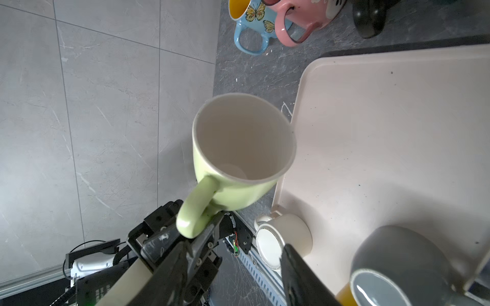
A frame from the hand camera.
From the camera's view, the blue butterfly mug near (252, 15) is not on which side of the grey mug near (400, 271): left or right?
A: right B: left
A: right

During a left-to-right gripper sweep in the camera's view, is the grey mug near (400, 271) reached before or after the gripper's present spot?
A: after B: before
A: after

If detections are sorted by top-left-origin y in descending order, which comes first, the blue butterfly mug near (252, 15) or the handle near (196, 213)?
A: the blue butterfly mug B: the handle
B: the handle

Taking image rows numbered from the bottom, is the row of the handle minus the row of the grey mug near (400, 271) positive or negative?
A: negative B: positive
B: positive

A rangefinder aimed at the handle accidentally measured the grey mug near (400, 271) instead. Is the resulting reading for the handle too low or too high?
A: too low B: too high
B: too high

